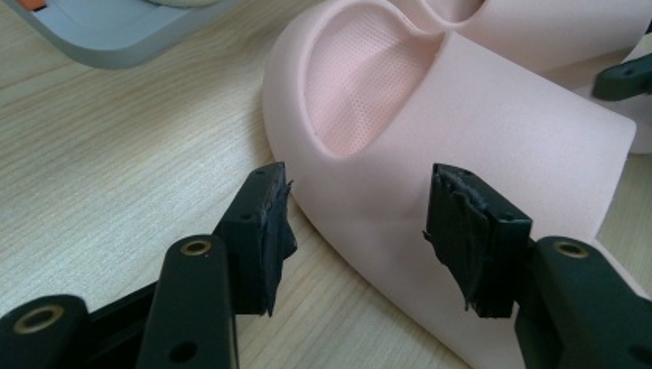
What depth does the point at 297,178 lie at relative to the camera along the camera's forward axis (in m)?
0.137

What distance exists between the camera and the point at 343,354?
14.0cm

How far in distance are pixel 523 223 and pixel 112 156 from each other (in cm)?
14.3

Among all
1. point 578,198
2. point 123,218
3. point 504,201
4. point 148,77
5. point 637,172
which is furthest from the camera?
point 637,172

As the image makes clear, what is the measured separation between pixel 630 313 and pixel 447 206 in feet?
0.137

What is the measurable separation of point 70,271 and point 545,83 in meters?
0.187

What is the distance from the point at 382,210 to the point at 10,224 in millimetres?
130

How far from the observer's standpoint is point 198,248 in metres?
0.072

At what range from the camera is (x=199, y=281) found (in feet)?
0.202

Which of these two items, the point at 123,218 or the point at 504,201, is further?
the point at 123,218

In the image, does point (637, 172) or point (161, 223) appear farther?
point (637, 172)

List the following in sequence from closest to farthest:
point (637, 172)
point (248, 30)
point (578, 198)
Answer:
point (578, 198) → point (248, 30) → point (637, 172)

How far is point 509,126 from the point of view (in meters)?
0.117

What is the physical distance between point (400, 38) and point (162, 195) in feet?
0.424

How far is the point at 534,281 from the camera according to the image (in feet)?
0.228

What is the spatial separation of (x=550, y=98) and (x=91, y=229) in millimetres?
174

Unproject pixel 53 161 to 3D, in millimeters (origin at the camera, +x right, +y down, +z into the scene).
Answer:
(-103, -9, 126)

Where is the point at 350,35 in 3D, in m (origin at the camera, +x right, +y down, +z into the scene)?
(0.011, -0.067, 0.152)

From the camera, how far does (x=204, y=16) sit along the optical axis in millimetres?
162

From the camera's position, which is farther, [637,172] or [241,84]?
[637,172]

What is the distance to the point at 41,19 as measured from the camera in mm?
130

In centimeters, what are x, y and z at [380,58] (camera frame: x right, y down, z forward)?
(2.6, -6.0, 16.2)

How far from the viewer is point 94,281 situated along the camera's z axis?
0.119 m
